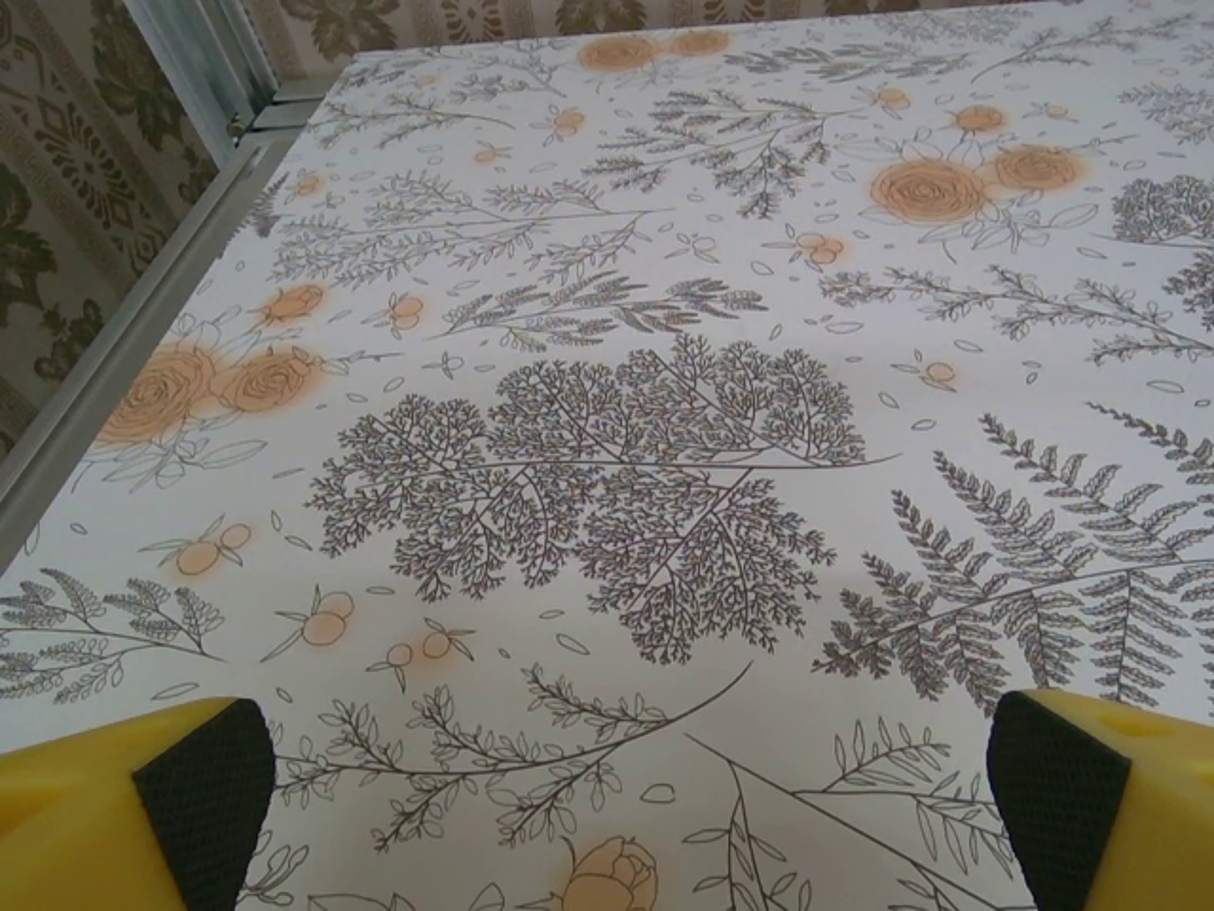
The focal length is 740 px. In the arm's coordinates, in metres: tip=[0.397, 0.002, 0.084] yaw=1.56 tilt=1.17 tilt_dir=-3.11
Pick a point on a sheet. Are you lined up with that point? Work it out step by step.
Sheet: at (655, 418)
Where the gripper would land if lowered straight down: (662, 856)
Gap right in the image ≈ 0.004 m
Gap up in the image ≈ 0.116 m
Image right, in the arm's axes = (cos(yaw), sin(yaw)) = (cos(1.56), sin(1.56)) = (0.011, 1.000)
Image up, in the arm's axes = (-sin(yaw), cos(yaw)) = (-1.000, 0.011)
Move = gap right * image right + gap up * image up = 0.004 * (0.011, 1.000) + 0.116 * (-1.000, 0.011) = (-0.116, 0.005) m
Target = tip + move = (0.397, 0.002) + (-0.116, 0.005) = (0.281, 0.007) m
Distance to move = sqrt((-0.116)^2 + 0.005^2) = 0.116 m
Lined up (within 0.02 m)? 0.116 >= 0.02, so no
